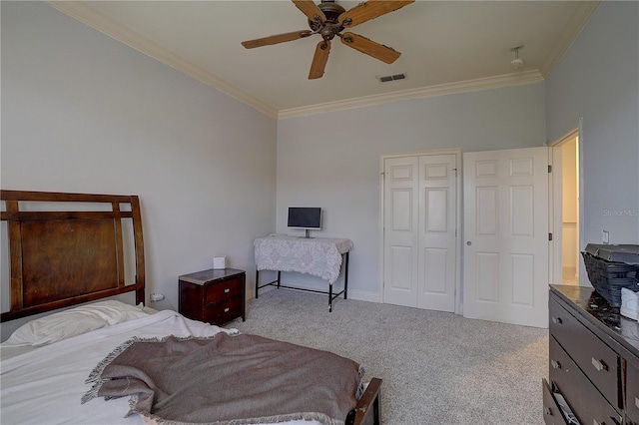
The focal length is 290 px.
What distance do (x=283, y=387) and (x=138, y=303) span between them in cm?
193

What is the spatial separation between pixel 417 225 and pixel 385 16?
249 centimetres

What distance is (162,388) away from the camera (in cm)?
124

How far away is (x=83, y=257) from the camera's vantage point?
2.21 m

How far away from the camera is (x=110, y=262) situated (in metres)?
2.38

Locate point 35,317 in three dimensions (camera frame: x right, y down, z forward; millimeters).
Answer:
(-1956, 725, 2031)

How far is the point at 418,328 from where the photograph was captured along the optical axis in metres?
3.26

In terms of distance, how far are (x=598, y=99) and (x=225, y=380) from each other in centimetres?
297

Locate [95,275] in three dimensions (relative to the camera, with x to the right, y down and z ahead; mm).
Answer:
(-1726, 488, 2271)

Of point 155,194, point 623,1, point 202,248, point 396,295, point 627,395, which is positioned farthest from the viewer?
point 396,295

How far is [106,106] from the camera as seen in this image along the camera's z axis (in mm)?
2490

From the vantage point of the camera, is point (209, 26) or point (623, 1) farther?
point (209, 26)

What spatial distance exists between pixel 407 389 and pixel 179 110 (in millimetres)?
3349

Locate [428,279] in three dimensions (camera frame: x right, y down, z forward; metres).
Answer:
(1.45, 0.89, 3.90)

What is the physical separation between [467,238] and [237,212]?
296cm

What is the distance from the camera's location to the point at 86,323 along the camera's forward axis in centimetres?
182

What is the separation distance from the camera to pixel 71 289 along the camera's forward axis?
2.12 m

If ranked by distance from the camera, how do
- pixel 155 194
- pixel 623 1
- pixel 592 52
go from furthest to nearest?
pixel 155 194
pixel 592 52
pixel 623 1

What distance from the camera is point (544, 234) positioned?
10.7 feet

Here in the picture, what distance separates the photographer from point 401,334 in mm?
3098

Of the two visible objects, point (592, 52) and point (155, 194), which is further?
point (155, 194)

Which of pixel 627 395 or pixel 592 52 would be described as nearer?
pixel 627 395

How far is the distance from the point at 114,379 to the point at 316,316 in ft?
8.37
